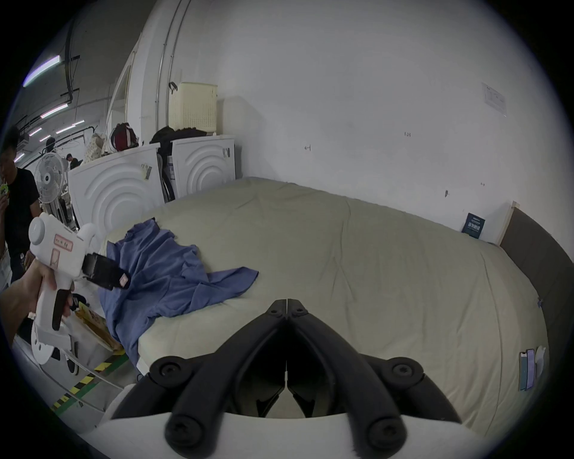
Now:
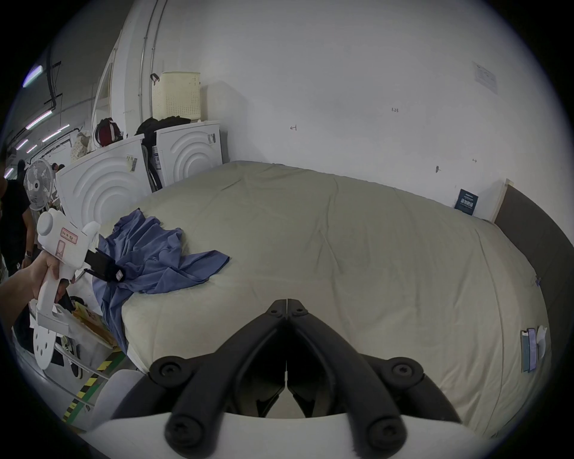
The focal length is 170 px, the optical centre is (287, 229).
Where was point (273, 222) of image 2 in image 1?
[289, 246]
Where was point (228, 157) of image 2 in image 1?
[241, 172]
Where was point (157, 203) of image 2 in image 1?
[170, 215]
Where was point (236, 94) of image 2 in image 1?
[251, 109]
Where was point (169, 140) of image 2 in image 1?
[185, 151]
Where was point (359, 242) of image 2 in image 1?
[371, 269]
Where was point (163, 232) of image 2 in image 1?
[177, 247]
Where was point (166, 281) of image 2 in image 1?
[182, 301]
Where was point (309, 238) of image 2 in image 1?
[324, 264]
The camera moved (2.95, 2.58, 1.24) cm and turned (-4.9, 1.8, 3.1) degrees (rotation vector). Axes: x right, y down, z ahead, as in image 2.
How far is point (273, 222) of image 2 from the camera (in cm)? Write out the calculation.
Same point in image 1: (289, 246)
Lens distortion: small
With the camera's turn undone = (289, 246) rotated by (4.9, -1.8, -3.1) degrees = (284, 231)
Parallax in x = 284 − 273 = 11 px
Pixels from centre = 284 − 287 = -3 px
Depth = (focal length × move right − pixels from centre × move ahead) / parallax = (170 × 2.95 − (-3) × 1.24) / 11 = (501.5 − (-3.72)) / 11 = 505.22 / 11 = 45.9 cm
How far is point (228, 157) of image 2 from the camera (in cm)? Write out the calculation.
Same point in image 1: (241, 172)
Lens distortion: too large to triangulate
Depth by eye ≈ 116.6 cm
